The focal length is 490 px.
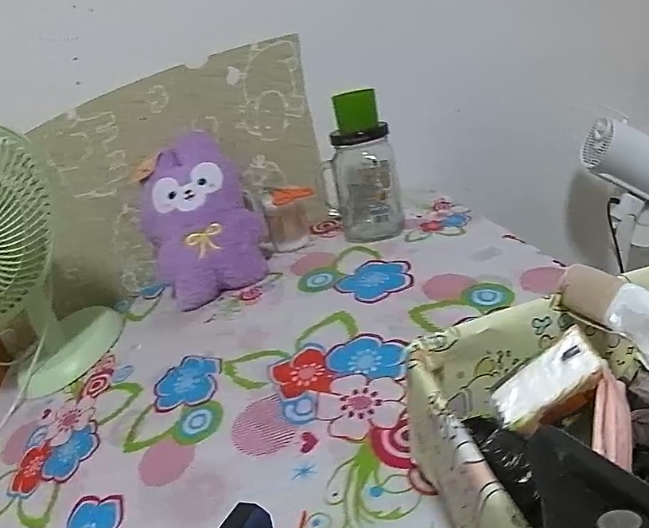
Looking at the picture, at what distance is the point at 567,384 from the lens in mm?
188

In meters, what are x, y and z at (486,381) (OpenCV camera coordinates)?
(0.085, 0.061, 0.244)

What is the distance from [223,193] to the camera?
0.594m

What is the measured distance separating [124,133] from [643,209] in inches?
31.51

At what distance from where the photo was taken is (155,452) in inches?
14.37

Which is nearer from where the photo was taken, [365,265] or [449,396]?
[449,396]

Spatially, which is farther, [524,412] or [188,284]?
[188,284]

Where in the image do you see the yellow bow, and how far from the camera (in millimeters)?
[204,241], 569 millimeters

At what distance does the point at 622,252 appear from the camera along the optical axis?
71.7 cm

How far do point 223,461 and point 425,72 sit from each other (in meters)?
0.604

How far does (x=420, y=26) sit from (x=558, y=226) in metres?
0.459

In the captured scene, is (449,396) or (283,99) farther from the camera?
(283,99)

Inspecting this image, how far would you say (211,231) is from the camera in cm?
57.2

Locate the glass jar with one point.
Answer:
[369, 193]

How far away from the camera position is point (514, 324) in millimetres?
236

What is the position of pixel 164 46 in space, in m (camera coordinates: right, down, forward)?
(-0.231, -0.299, 0.599)

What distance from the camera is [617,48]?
0.733 metres

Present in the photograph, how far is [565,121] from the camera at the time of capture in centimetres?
77.2

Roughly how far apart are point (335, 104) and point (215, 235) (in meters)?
0.203
